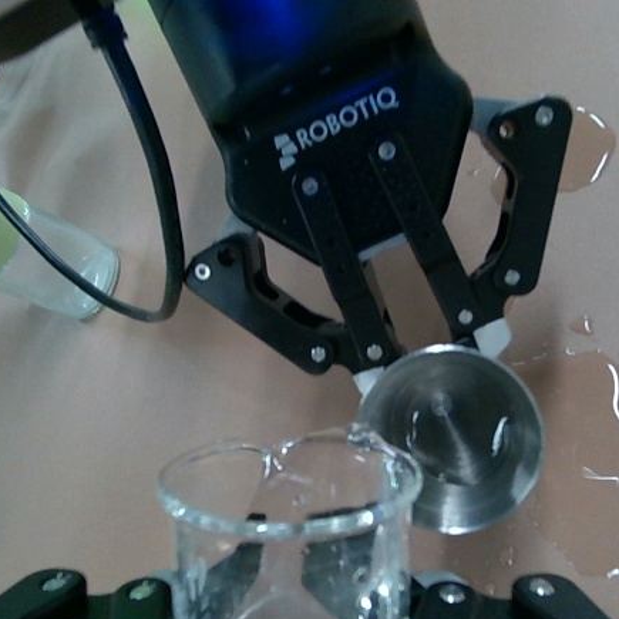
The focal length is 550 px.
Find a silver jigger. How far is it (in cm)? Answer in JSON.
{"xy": [447, 404], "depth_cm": 17.8}
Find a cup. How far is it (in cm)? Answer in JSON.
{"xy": [292, 591], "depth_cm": 10.1}
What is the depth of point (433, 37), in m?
0.36
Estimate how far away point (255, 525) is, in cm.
9.4
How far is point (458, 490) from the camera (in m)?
0.18
